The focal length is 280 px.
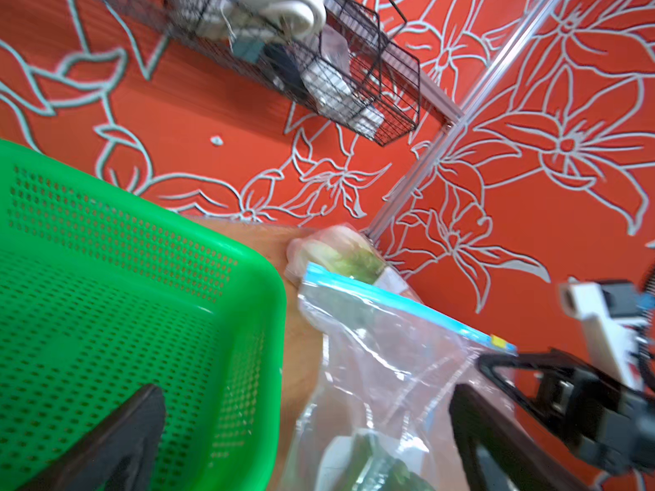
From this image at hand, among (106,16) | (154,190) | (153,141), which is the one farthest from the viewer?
(154,190)

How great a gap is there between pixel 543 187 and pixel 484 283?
24.3cm

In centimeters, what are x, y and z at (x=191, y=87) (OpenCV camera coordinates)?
(-19.6, -21.3, 38.7)

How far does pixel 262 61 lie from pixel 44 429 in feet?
1.28

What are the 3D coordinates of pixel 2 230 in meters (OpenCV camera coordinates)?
(-0.346, -0.015, 0.278)

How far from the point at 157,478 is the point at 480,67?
92.1 cm

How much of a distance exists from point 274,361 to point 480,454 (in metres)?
0.21

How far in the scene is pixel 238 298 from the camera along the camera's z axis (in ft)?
1.19

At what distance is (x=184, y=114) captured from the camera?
0.41 meters

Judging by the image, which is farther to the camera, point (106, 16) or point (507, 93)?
point (507, 93)

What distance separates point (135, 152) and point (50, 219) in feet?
0.51

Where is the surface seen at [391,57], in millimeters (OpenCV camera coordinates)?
(116, -324, 516)

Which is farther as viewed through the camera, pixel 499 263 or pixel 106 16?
pixel 499 263

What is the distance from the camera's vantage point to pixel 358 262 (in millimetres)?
511

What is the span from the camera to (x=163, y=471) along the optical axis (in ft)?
0.79

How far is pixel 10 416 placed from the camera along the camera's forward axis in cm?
20.9

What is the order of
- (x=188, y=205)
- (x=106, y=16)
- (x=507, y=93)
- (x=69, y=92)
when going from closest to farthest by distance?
1. (x=106, y=16)
2. (x=69, y=92)
3. (x=188, y=205)
4. (x=507, y=93)

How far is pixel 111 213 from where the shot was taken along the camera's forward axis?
11.77 inches

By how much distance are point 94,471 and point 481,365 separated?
300 millimetres

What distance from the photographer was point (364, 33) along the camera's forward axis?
1.463ft

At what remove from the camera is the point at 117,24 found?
11.94 inches

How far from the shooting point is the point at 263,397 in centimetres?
24.2

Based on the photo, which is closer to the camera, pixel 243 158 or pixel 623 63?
pixel 243 158
